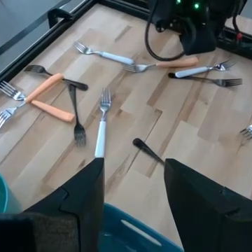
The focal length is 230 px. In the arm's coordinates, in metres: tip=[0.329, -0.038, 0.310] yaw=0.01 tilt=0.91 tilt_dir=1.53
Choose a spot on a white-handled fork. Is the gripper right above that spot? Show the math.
White-handled fork: pixel (100, 129)
Going straight down, the gripper lands at: (110, 241)
Gap right in the image ≈ -0.023 m
Gap up in the image ≈ 0.213 m
Image right, in the arm's axes = (cos(yaw), sin(yaw)) = (cos(0.01), sin(0.01)) = (1.000, 0.010)
Image up, in the arm's axes = (-sin(yaw), cos(yaw)) = (-0.010, 1.000)
Move = gap right × image right + gap up × image up = -0.023 × (1.000, 0.010) + 0.213 × (-0.010, 1.000) = (-0.025, 0.213) m
Target = tip + move = (0.329, -0.038) + (-0.025, 0.213) = (0.304, 0.175) m
Length of the move = √((-0.025)² + 0.213²) = 0.214 m
Lined up (within 0.02 m)? 0.214 ≥ 0.02, so no
